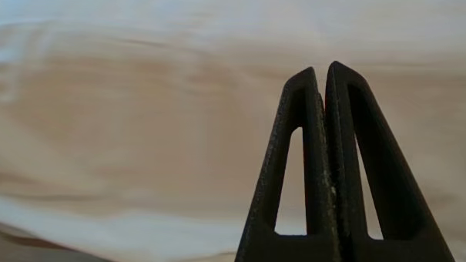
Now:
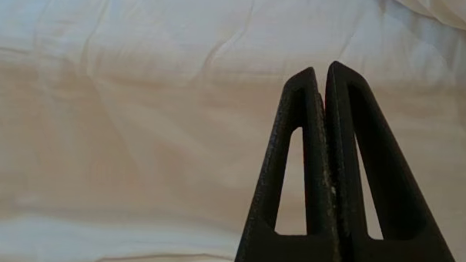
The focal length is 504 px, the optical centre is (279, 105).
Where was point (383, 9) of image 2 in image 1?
out of view
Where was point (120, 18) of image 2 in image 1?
[259, 11]
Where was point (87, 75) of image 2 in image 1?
[226, 68]
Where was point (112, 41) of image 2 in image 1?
[254, 34]
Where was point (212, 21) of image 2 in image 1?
[355, 13]
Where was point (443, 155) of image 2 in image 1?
out of view
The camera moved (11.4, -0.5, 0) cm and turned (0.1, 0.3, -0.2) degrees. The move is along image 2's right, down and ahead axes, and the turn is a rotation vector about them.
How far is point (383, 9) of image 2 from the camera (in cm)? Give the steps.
Match in image 1: out of view, so can't triangulate
Depth ≈ 39.7 cm
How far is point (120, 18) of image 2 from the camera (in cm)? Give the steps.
Match in image 1: (259, 11)
Lens distortion: small
Corrected for the turn = (259, 11) rotated by (-0.1, -0.3, 0.2) degrees = (257, 12)
Parallax in x = 257 - 120 = 137 px
Pixels from centre = 257 - 279 = -22 px
Depth = (focal length * move right - pixels from centre * move ahead) / parallax = (504 * 11.4 - (-22) * 0) / 137 = (5745.6 - 0) / 137 = 5745.6 / 137 = 41.9 cm
